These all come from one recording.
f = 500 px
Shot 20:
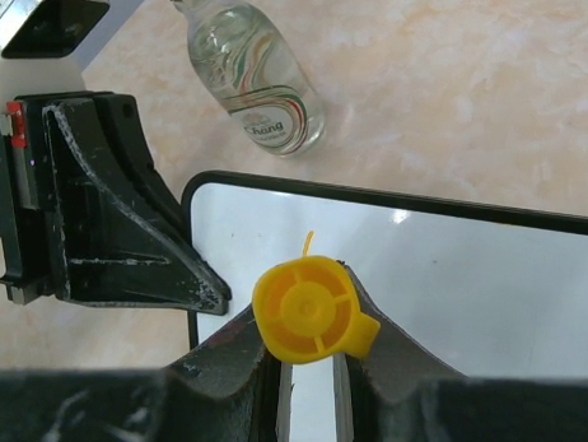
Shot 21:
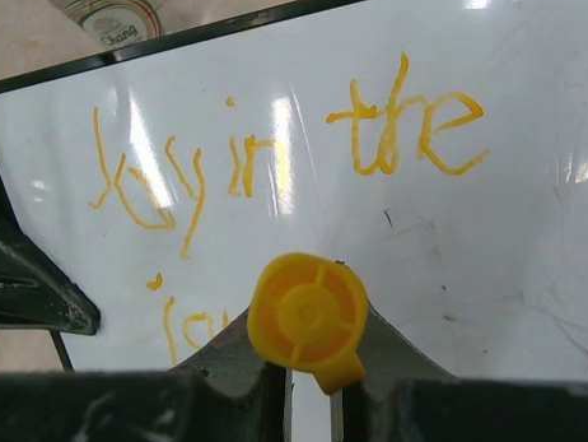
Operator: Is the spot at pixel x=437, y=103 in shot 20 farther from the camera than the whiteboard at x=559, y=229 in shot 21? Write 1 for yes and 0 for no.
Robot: 1
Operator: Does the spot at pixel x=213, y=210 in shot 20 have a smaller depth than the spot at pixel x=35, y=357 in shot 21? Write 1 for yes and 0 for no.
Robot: 1
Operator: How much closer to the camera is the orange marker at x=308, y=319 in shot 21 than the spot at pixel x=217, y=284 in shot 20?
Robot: 160 mm
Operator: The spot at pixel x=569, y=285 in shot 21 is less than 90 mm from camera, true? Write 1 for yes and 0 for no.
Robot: 0
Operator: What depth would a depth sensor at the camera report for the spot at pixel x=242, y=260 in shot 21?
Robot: 221 mm
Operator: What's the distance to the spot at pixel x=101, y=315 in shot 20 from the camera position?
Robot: 438 mm
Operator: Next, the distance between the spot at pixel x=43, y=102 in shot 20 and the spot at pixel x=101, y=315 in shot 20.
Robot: 242 mm
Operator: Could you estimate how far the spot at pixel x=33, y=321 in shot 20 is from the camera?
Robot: 471 mm
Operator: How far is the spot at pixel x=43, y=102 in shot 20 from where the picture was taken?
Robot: 244 mm
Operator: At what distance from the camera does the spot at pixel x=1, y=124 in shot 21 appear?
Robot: 241 mm
